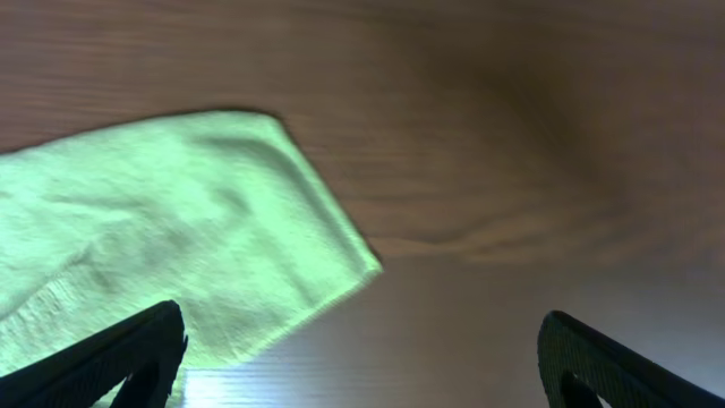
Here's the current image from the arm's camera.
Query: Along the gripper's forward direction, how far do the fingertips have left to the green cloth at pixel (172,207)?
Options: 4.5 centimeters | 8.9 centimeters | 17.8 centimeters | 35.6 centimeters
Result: 17.8 centimeters
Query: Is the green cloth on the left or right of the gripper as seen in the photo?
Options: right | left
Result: left
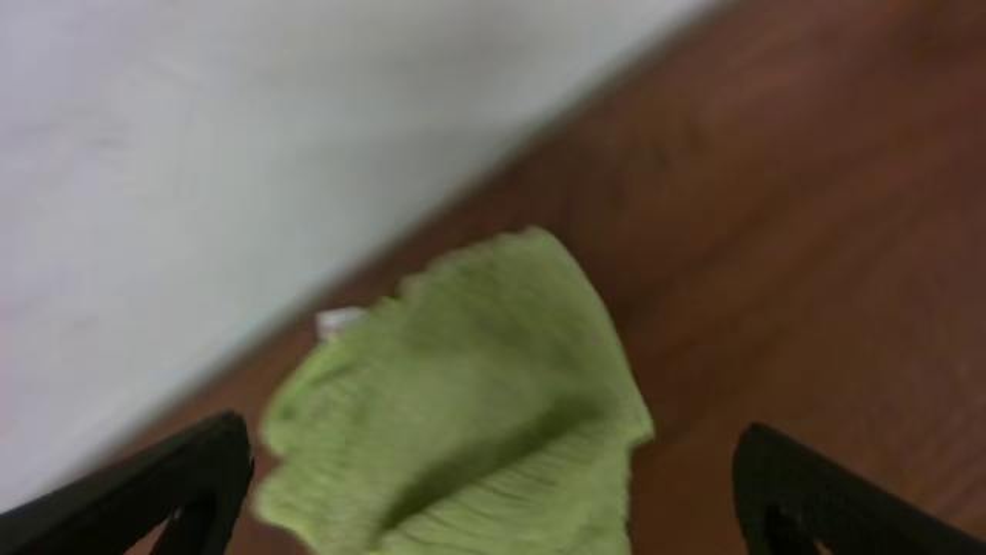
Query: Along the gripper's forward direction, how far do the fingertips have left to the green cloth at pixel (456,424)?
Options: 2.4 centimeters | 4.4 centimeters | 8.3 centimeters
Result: 8.3 centimeters
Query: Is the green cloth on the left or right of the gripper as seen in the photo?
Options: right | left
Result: left
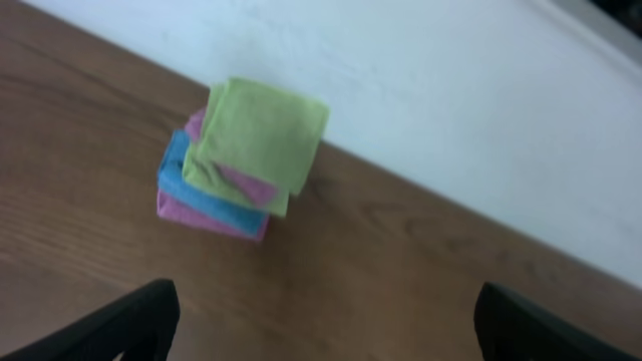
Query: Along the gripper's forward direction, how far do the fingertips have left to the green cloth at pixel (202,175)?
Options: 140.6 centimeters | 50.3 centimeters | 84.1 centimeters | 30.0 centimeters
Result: 30.0 centimeters
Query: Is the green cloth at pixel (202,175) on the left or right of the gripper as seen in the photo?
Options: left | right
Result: left
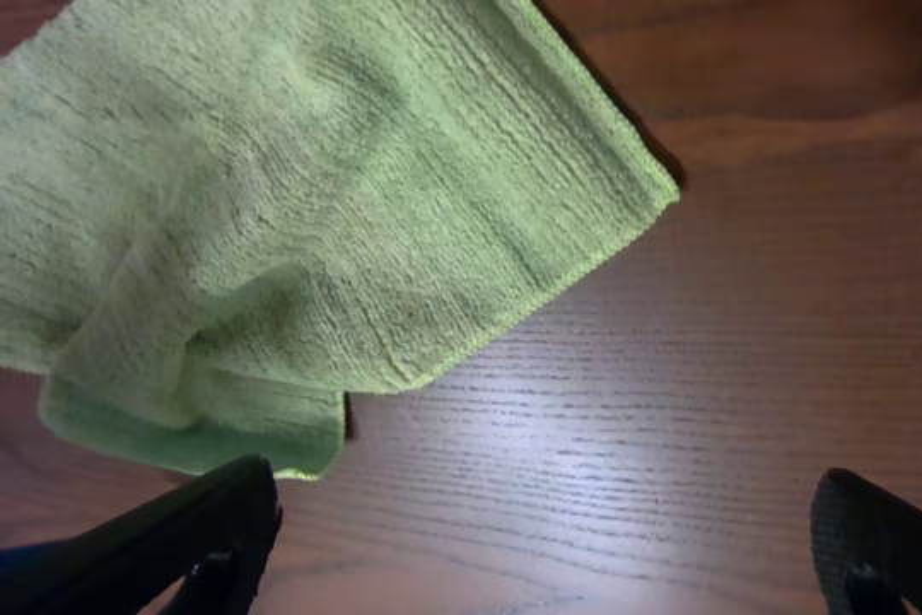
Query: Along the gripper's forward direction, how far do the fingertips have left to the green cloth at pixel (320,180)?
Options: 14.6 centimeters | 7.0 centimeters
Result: 14.6 centimeters
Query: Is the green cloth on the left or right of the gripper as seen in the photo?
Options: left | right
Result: left
